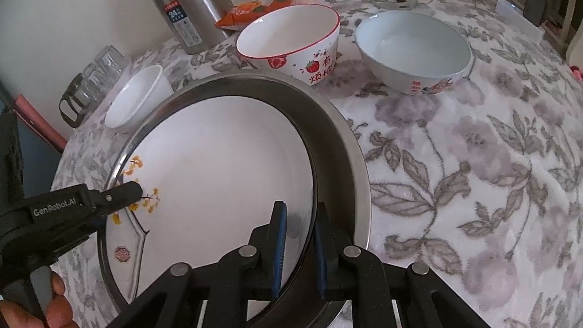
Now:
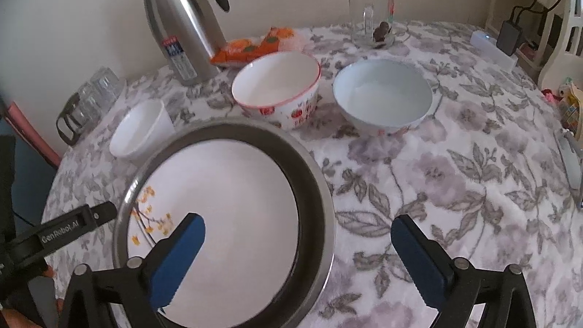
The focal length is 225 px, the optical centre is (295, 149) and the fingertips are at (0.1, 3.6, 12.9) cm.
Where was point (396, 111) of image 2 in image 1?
[432, 63]
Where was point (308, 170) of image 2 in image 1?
[331, 126]
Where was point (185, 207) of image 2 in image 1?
[178, 179]
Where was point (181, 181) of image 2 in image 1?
[174, 149]
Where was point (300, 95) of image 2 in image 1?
[317, 43]
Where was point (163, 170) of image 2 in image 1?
[154, 136]
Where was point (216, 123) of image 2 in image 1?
[219, 78]
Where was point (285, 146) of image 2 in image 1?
[302, 99]
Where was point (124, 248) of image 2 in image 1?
[104, 229]
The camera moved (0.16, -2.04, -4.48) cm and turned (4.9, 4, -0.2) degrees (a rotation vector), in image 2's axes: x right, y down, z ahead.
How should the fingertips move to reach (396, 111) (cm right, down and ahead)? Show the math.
Match in image 1: (432, 63)
Lens distortion: too large to triangulate
Depth by eye ≈ 24.9 cm
Right of the camera ≈ 12.1 cm
Down from the camera ≈ -4.5 cm
From the fingertips = (right, down, depth) − fingertips = (12.1, -4.5, 24.9) − (0.1, 3.6, 12.9) = (12.0, -8.1, 12.0) cm
Between the fingers? no
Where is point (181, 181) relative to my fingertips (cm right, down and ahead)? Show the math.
Match in image 1: (174, 149)
Lens distortion: significant, but it mostly cancels in the depth
With the camera's turn undone = (174, 149) rotated by (-4.9, -4, 0.2) degrees = (152, 168)
Shift in x = 152 − 181 = -29 px
Pixels from centre = 152 − 295 = -143 px
Depth = (focal length × move right − pixels from centre × move ahead) ÷ shift = (225 × 0.16 − (-143) × (-4.48)) ÷ (-29) = (36 − 640.64) ÷ (-29) = -604.64 ÷ (-29) = 20.8 cm
Right of the camera ≈ -11.8 cm
Down from the camera ≈ 3.4 cm
From the fingertips = (right, down, depth) − fingertips = (-11.8, 3.4, 20.8) − (0.1, 3.6, 12.9) = (-11.9, -0.2, 7.9) cm
Between the fingers? no
